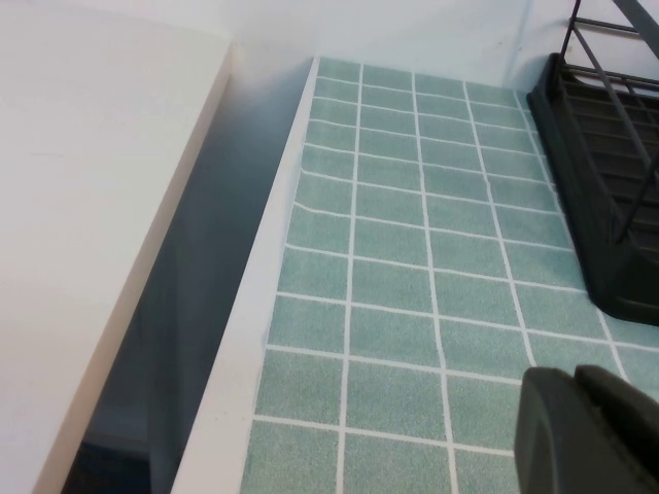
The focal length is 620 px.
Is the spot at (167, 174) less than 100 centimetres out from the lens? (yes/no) yes
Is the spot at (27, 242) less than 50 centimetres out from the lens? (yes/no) yes
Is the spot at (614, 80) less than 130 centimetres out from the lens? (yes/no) yes
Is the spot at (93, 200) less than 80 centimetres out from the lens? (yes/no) yes
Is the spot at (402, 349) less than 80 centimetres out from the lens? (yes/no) yes
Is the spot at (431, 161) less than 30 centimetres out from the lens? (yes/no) no
